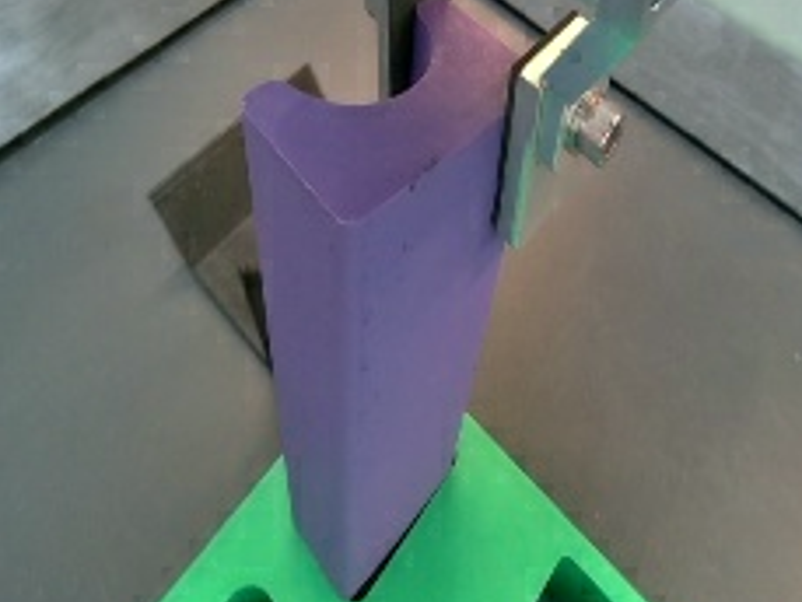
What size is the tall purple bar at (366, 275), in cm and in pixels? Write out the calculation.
Actual size ≈ 14.0 cm
Endpoints: (345, 593), (378, 104)
Size in pixels = √((378 - 345)² + (593 - 104)²) = 490 px
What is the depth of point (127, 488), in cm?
27.2
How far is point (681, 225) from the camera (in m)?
0.36
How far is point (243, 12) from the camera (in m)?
0.45
